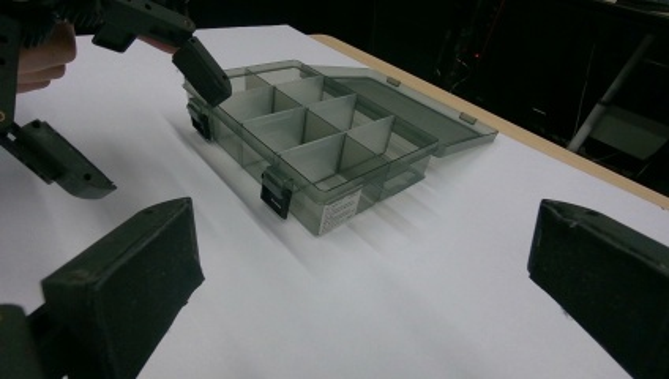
what is distance of the point at 138,147 to the camera 11.2 inches.
Give me the depth of the point at 29,22. 5.9 inches.
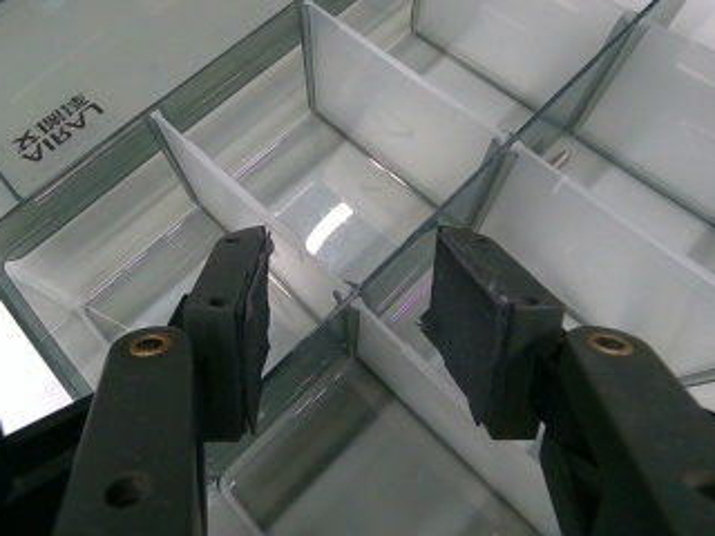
what is distance of the divider crossing @ 351,320 to the camera 3.8 inches.
Give me the depth of the point at 249,353. 2.8 inches.
